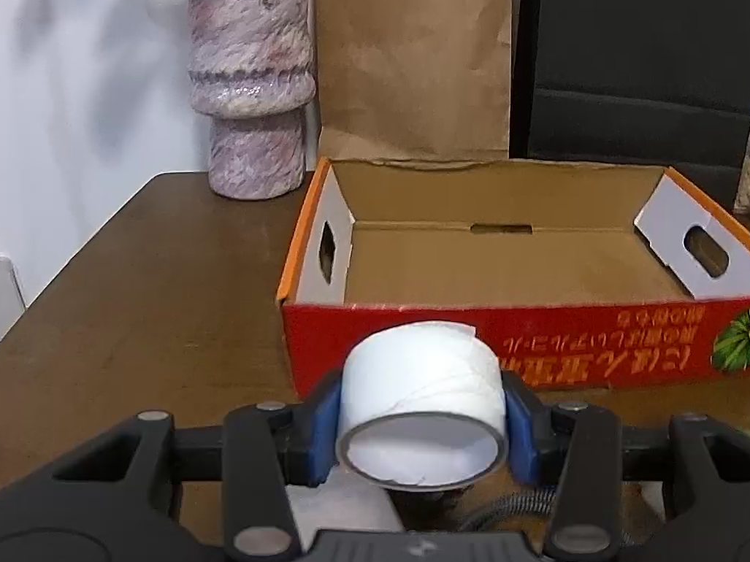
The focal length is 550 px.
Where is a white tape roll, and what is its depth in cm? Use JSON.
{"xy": [421, 441], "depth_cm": 13.1}
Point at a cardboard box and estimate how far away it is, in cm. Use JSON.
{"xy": [595, 276], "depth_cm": 44.7}
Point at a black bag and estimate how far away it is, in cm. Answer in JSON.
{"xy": [644, 9], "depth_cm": 46.7}
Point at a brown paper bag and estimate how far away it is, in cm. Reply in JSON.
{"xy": [412, 25], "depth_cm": 52.5}
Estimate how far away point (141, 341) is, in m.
0.346
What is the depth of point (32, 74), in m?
0.586
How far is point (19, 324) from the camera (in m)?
0.344
